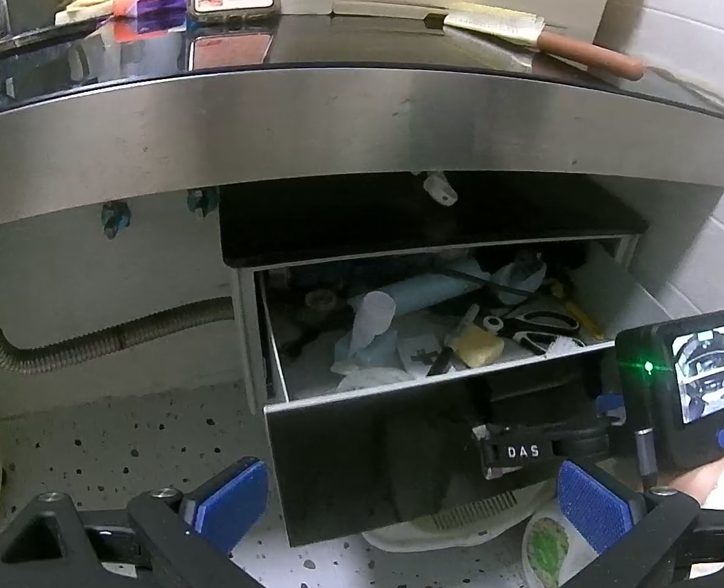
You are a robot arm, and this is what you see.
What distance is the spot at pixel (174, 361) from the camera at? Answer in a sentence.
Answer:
From where the picture was taken, the spot at pixel (174, 361) is about 102.3 centimeters away.
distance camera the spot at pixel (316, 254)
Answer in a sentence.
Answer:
The distance from the camera to the spot at pixel (316, 254) comes out to 44.3 centimeters.
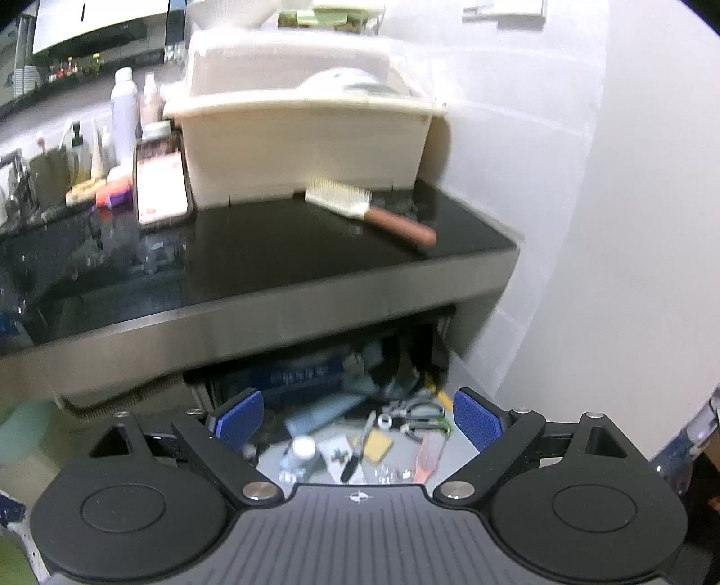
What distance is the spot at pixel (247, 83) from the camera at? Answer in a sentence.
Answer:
From where the picture was taken, the spot at pixel (247, 83) is about 41.9 centimeters away.
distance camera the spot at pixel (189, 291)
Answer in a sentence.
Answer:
The distance from the camera to the spot at pixel (189, 291) comes out to 28.3 centimeters.
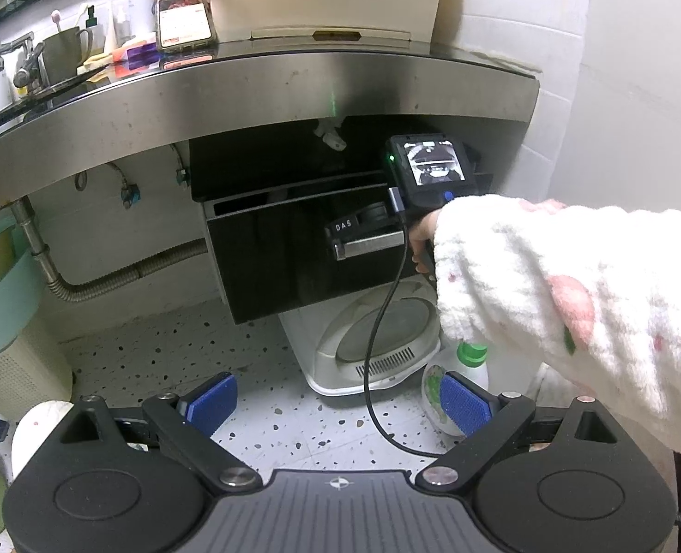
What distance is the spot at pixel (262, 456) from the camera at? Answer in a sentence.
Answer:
From where the picture was taken, the spot at pixel (262, 456) is about 67.1 centimeters away.
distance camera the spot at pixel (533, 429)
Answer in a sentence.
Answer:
The distance from the camera to the spot at pixel (533, 429) comes out to 8.2 centimeters.
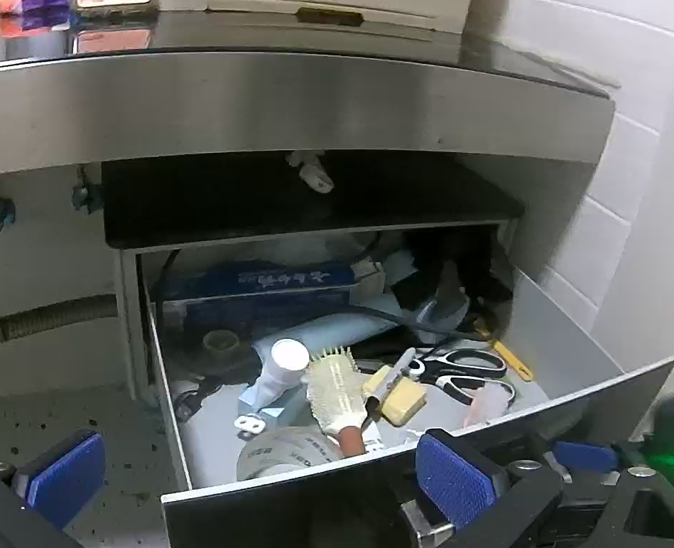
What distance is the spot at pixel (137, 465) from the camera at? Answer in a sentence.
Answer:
From where the picture was taken, the spot at pixel (137, 465) is about 87.2 centimeters away.
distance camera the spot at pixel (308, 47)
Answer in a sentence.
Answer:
The distance from the camera to the spot at pixel (308, 47) comes out to 33.9 centimeters.
